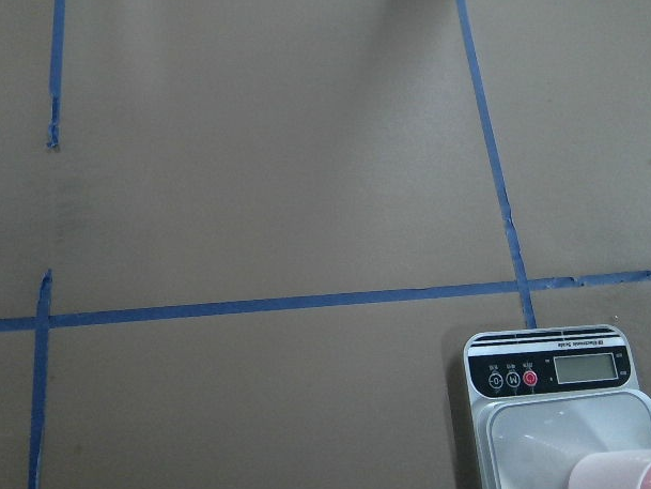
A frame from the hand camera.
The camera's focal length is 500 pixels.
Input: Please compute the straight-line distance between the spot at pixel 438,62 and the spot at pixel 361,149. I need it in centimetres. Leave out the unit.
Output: 12.9
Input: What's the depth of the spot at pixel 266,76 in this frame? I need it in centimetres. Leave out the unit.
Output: 47.1
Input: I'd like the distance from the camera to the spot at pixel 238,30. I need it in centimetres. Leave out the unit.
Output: 48.1
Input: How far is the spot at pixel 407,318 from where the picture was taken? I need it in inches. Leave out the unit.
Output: 16.7
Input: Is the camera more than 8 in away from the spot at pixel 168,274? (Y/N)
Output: Y
